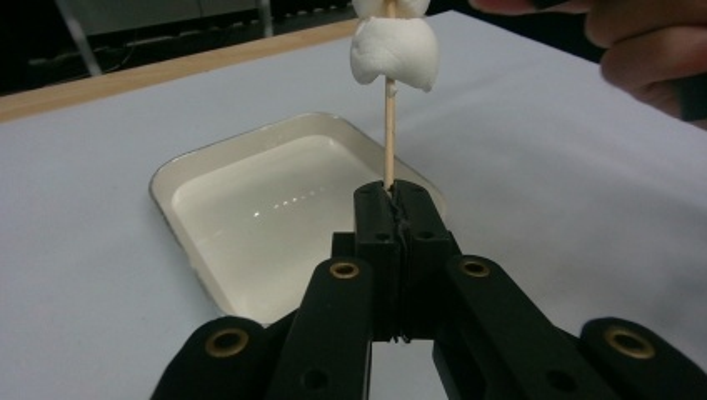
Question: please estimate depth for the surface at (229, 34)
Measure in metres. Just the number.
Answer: 1.925

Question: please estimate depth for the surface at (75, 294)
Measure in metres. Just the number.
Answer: 0.193

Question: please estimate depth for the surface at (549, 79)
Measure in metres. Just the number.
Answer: 0.410

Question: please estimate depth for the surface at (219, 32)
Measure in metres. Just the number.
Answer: 1.904

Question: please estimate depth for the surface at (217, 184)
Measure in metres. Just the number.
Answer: 0.256

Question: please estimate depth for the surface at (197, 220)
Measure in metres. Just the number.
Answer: 0.231

